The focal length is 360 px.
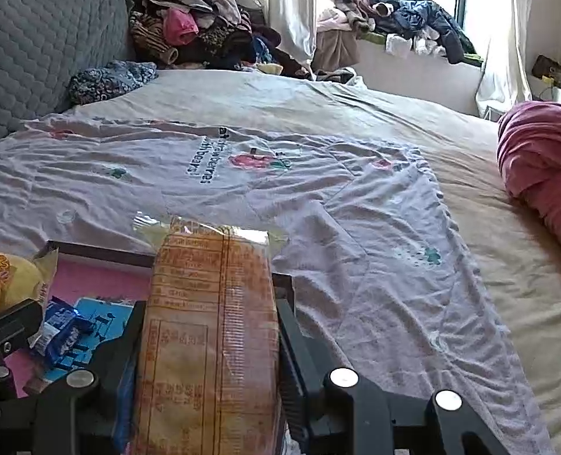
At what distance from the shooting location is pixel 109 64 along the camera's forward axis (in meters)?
1.216

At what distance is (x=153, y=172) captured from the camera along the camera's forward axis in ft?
1.938

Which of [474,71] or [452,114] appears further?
[474,71]

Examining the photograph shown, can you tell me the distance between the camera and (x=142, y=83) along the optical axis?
3.910ft

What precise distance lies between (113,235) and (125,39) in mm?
1358

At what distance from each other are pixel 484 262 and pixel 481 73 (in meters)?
2.611

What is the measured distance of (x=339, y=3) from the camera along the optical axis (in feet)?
7.360

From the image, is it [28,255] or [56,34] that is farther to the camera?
[56,34]

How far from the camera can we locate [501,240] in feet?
1.861

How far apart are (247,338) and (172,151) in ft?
2.080

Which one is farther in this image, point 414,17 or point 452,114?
point 414,17

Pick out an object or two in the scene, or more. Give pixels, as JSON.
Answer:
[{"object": "orange-printed clear cracker packet", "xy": [210, 359]}]

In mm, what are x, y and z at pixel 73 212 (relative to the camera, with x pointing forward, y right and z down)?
(467, -306, -21)

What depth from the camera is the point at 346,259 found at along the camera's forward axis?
17.86 inches

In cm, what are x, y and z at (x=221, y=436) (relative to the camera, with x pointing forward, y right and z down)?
(7.5, -1.2, 5.1)

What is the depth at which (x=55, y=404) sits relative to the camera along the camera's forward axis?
5.7cm

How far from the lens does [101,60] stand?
3.864ft

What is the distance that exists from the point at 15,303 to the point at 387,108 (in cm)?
126.8
